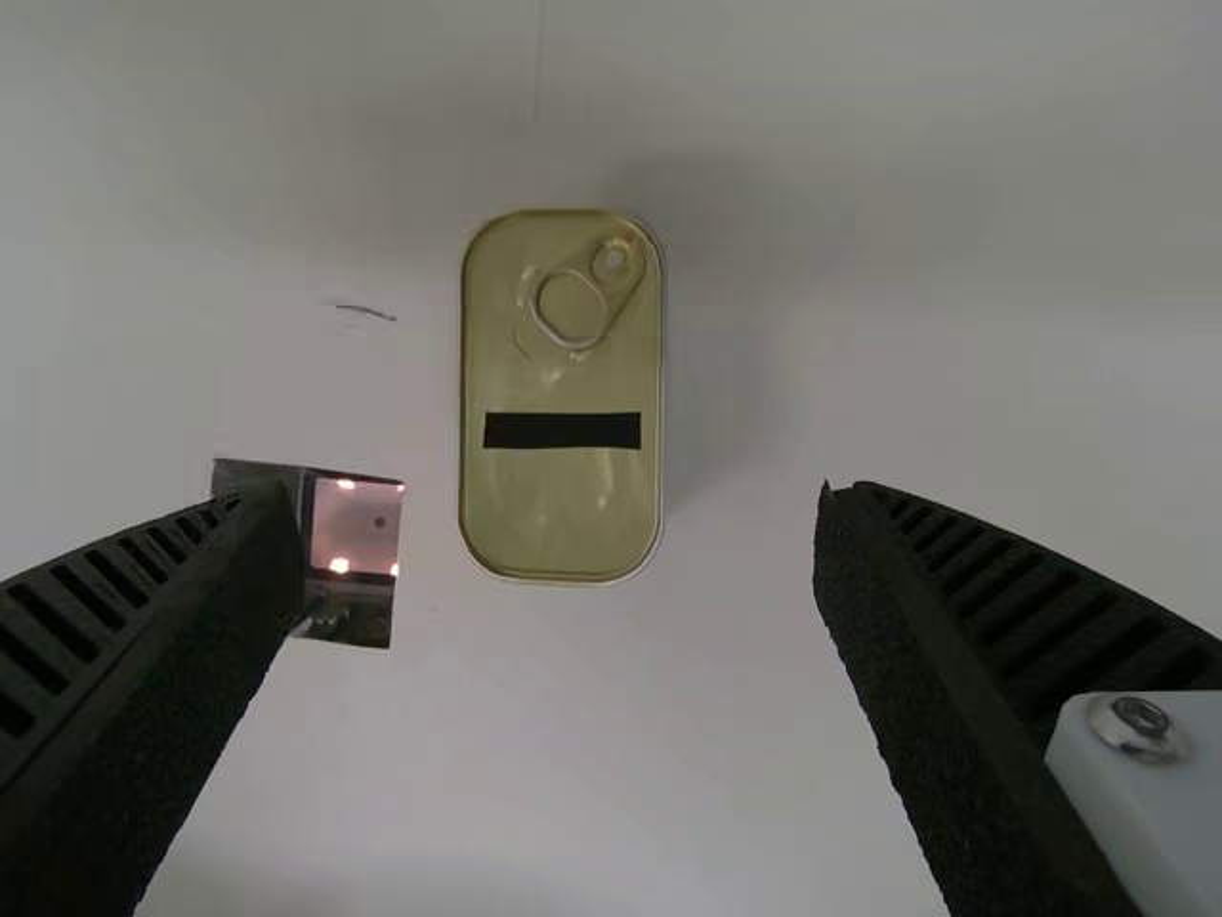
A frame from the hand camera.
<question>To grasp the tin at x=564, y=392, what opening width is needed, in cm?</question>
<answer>Approximately 5 cm</answer>
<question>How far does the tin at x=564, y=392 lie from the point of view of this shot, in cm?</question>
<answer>Approximately 20 cm</answer>
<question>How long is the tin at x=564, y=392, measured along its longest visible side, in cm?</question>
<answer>Approximately 10 cm</answer>
